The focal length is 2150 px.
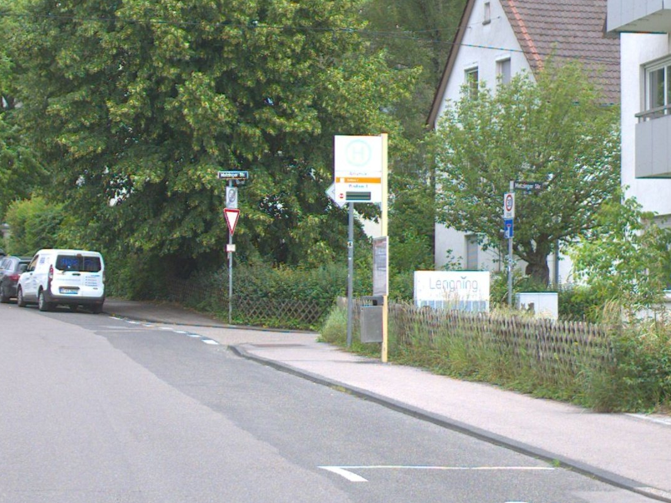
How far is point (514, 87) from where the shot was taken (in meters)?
69.9

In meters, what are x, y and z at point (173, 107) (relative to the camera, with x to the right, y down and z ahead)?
(-4.67, -4.12, 62.13)

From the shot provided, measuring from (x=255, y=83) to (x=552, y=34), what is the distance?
11.6m

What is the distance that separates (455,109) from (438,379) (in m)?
46.2

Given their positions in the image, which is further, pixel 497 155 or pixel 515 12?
pixel 515 12

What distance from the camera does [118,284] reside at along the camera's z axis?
61.6 m

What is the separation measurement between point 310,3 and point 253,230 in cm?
670

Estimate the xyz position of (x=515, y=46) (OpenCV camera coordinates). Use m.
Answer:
(5.86, -6.60, 69.94)

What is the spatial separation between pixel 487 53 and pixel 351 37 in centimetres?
1132

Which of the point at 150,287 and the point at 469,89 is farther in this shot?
the point at 469,89

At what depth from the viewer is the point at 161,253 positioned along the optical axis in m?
62.9

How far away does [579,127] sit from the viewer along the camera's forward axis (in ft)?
196

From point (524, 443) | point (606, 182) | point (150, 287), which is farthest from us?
point (150, 287)

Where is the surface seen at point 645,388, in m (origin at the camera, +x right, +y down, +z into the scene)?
(3.15, 1.38, 21.84)

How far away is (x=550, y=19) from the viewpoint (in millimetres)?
68583

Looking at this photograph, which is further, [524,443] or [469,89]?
[469,89]

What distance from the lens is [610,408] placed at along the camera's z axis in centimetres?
2198

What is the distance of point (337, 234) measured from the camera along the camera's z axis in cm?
6086

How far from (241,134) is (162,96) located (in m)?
2.51

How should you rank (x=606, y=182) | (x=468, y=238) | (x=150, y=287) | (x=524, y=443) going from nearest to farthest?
(x=524, y=443) → (x=606, y=182) → (x=150, y=287) → (x=468, y=238)

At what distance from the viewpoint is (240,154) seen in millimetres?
60669

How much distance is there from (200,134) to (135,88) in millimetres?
2456

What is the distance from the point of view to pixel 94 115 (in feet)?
202
